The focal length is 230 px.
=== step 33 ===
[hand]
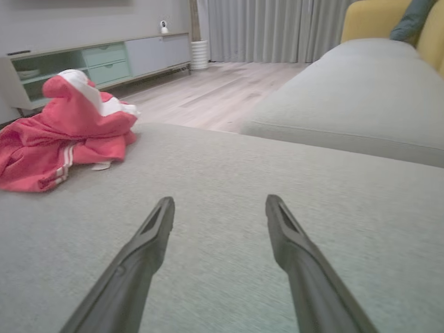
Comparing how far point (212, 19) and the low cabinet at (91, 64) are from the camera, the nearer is the low cabinet at (91, 64).
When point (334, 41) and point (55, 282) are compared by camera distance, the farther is point (334, 41).
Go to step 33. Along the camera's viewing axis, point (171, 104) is 79.8 inches out.
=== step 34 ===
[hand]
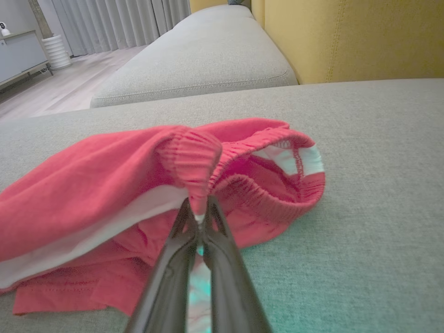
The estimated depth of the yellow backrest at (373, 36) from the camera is 17.2 inches.
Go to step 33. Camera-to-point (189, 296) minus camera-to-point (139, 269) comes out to 3.6 inches.
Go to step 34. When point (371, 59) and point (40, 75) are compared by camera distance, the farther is point (40, 75).
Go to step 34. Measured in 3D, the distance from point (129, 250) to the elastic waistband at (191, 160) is 3.2 inches.
